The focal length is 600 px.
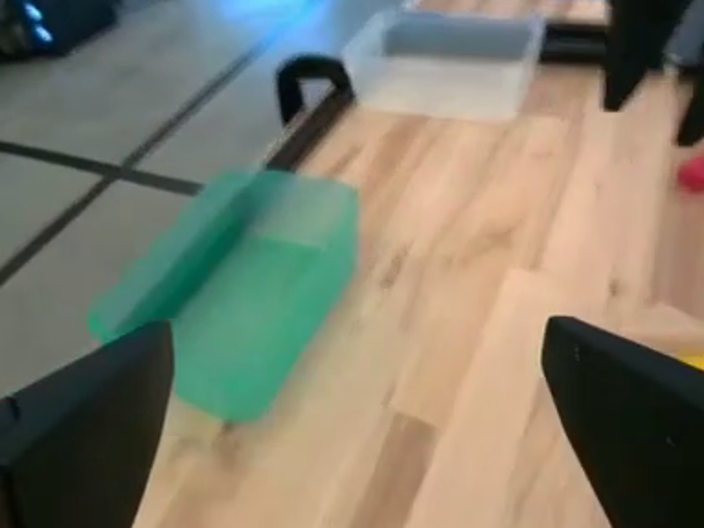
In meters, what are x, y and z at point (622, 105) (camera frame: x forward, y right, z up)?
(0.332, 0.145, 0.086)

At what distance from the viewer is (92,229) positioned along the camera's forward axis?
194.4cm

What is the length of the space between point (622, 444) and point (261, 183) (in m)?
0.42

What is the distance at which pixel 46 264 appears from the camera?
184.4 cm

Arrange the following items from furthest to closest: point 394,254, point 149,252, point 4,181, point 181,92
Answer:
point 181,92 > point 4,181 > point 394,254 > point 149,252

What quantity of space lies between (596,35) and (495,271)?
0.37 meters

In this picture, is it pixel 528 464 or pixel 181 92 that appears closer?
pixel 528 464

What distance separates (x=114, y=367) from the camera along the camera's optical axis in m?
0.08

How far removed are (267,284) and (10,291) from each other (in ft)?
5.37

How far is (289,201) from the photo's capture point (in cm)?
48.2

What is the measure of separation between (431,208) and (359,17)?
8.810ft

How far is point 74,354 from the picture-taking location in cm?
155.6

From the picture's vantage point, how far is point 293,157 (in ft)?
1.94

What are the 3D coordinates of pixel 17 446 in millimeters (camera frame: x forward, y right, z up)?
(60, -35, -19)

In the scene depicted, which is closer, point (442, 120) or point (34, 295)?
point (442, 120)

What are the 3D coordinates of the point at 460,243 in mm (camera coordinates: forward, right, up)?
(487, 85, 17)

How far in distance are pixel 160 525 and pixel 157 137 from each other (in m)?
2.20

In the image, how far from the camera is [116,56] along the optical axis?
3009mm

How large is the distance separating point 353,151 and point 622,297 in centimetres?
28.4

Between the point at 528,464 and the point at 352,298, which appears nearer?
the point at 528,464

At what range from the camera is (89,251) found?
73.41 inches

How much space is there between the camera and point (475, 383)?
1.287 feet

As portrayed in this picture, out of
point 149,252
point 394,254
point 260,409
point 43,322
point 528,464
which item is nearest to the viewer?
point 528,464
